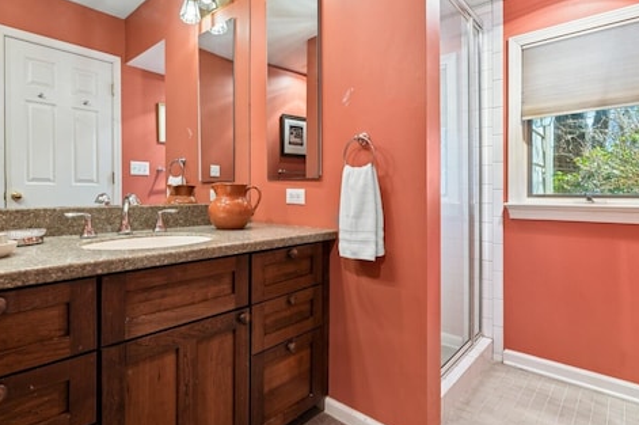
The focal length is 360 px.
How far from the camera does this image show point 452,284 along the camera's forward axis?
7.72 ft

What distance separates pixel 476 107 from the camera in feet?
7.75

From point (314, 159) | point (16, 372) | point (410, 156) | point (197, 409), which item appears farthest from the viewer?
point (314, 159)

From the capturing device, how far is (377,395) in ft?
5.23

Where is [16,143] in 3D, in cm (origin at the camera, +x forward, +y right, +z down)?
(123, -110, -25)

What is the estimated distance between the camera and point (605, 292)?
6.79ft

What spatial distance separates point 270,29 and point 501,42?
147 cm

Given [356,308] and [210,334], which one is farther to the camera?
[356,308]

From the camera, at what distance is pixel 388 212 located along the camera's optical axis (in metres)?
1.53

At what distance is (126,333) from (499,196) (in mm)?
2228

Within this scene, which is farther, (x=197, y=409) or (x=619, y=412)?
(x=619, y=412)

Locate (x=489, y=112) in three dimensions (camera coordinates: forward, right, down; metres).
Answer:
(2.38, 1.08, -0.65)

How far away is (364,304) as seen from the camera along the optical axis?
1.62m

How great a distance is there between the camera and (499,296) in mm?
2402

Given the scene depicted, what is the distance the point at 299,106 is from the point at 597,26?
169cm

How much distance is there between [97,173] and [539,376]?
2583 mm

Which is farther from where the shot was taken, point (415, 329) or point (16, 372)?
point (415, 329)

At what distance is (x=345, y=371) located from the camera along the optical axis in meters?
1.70

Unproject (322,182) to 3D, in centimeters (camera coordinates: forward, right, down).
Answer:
(173, 1, -15)

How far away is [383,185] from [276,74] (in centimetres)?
87

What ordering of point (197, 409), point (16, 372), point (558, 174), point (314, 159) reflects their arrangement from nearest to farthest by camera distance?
point (16, 372)
point (197, 409)
point (314, 159)
point (558, 174)

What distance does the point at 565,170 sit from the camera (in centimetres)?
223

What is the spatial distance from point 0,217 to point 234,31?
1478 millimetres
